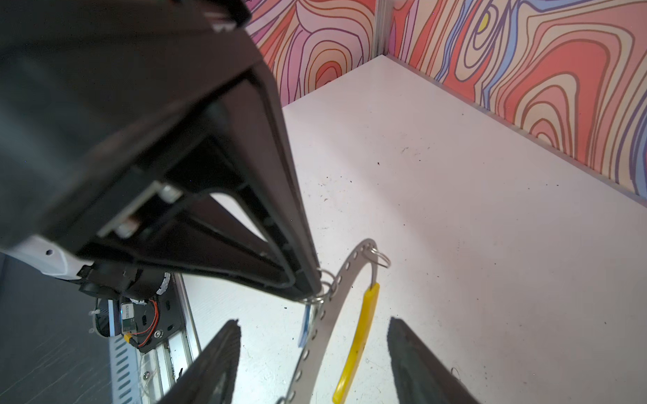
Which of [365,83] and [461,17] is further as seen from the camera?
[365,83]

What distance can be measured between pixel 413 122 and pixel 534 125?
0.786 ft

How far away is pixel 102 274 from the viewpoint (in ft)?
0.918

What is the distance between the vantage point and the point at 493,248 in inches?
15.60

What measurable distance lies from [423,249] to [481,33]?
18.22 inches

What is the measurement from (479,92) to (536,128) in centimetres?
13.9

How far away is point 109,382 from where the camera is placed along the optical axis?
33.1 centimetres

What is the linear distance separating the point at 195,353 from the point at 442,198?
1.565 ft

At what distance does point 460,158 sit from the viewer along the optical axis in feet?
1.620

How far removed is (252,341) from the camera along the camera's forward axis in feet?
1.156

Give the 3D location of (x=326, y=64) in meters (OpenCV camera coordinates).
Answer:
(0.006, -0.379, 0.686)

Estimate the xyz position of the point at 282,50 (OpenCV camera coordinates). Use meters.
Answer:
(-0.108, -0.363, 0.591)

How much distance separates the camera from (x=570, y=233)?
399 millimetres

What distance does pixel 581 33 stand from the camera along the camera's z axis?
0.408m

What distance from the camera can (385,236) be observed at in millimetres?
420

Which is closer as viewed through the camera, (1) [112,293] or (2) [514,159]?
(1) [112,293]

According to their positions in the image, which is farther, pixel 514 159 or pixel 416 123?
pixel 416 123
